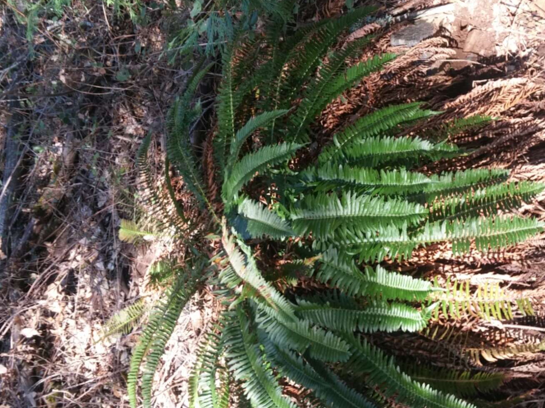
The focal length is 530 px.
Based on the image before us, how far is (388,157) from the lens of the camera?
2246mm

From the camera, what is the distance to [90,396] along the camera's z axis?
349 centimetres

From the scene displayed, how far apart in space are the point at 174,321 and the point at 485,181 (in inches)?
60.1

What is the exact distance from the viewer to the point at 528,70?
265cm

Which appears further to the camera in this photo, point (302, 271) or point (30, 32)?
point (30, 32)

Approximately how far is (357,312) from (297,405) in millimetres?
555

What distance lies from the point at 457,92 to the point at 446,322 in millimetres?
1228

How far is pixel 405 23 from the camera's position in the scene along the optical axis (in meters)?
2.82

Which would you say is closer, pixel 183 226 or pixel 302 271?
pixel 302 271

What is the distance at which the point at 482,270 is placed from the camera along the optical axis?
2.38m

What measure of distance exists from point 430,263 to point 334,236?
21.0 inches

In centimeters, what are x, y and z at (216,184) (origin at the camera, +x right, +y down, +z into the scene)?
(-27, -9, 262)

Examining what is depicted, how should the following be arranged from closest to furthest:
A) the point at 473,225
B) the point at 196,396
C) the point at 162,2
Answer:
the point at 473,225 → the point at 196,396 → the point at 162,2

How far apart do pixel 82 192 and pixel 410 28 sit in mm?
2311

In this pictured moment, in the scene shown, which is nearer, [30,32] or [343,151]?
[343,151]

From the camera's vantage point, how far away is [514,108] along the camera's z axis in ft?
8.50

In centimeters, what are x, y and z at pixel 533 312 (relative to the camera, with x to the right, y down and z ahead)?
(123, 51, 238)

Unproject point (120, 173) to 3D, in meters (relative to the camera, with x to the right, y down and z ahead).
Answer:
(-0.94, -0.19, 3.44)

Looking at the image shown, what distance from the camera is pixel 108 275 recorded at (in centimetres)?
347

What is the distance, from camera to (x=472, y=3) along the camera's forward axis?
9.27 feet

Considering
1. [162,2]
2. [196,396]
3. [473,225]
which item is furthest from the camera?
[162,2]

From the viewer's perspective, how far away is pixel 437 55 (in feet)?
9.16

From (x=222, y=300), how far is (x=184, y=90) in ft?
4.57
